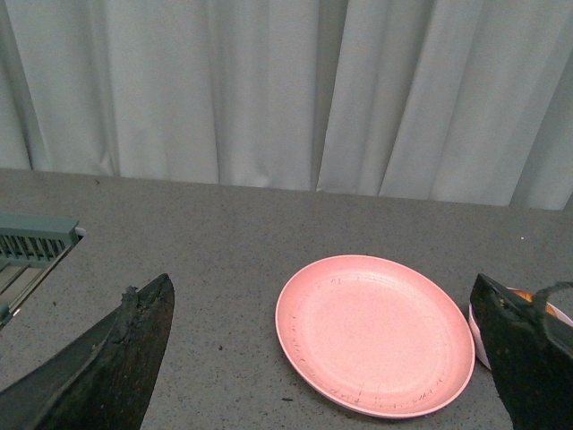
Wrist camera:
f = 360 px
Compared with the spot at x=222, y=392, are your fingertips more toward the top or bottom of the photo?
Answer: The fingertips are closer to the top edge than the spot at x=222, y=392.
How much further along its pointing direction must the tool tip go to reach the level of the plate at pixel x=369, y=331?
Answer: The remaining forward travel before the fingers are even with the plate at pixel x=369, y=331 is 8.9 in.
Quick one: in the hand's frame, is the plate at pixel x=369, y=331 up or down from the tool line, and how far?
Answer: For the arm to point straight at the plate at pixel x=369, y=331, its up/down shift in the gripper's own frame is 10.3 in down.
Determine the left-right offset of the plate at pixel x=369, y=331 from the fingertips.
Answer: To be in line with the plate at pixel x=369, y=331, the fingertips should slide 3.5 in right.
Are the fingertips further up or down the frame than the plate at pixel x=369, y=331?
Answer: In the frame, the fingertips appear further up.
